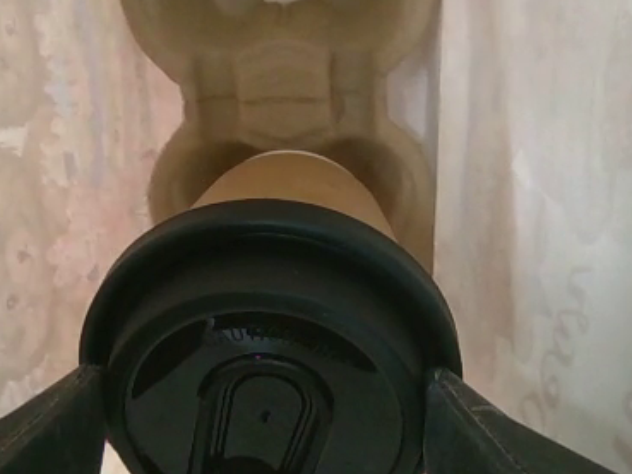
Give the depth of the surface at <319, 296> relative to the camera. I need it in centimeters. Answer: Depth: 12.3 cm.
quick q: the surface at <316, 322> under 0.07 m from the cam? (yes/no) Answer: No
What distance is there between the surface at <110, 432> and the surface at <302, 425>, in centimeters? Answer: ~4.0 cm
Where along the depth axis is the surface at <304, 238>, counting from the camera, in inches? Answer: Somewhere near 5.1 in.
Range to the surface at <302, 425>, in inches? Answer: The surface at <302, 425> sits about 5.3 in away.
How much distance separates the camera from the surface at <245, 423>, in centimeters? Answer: Close to 13.6 cm.
